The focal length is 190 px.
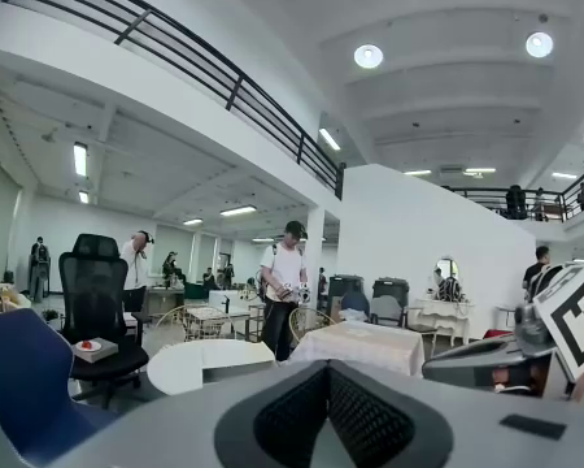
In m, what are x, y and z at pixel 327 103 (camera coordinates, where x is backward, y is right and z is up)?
(-4.130, 0.704, 3.001)

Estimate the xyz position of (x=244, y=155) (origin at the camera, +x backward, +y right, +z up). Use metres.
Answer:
(-2.381, -0.584, 0.954)

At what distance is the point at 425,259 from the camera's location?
3061 mm

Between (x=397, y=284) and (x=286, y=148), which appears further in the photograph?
(x=286, y=148)

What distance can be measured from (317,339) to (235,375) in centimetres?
64.0

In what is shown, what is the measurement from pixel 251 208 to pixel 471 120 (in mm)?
6348

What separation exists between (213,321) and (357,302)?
192.5cm

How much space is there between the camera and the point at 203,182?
149.73 inches

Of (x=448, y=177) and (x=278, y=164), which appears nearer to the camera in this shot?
(x=278, y=164)

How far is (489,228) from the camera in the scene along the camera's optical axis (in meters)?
2.51

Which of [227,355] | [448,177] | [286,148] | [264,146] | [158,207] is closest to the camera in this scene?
[227,355]

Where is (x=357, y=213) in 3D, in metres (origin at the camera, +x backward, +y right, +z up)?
(-4.086, 1.393, 0.460)

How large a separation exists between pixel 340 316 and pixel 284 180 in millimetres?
2165

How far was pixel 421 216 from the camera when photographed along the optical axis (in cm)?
330.5

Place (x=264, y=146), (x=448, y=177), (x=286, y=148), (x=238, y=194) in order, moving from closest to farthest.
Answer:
(x=264, y=146), (x=286, y=148), (x=238, y=194), (x=448, y=177)

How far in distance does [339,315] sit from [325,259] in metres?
3.49

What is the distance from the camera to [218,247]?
21.103ft

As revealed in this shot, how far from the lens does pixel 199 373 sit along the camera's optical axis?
1.858 ft

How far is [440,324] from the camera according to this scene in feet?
7.85

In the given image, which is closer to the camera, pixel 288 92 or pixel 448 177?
pixel 288 92

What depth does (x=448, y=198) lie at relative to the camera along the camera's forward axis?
121.27 inches

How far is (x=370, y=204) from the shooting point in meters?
3.96

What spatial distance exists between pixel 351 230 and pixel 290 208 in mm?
1577
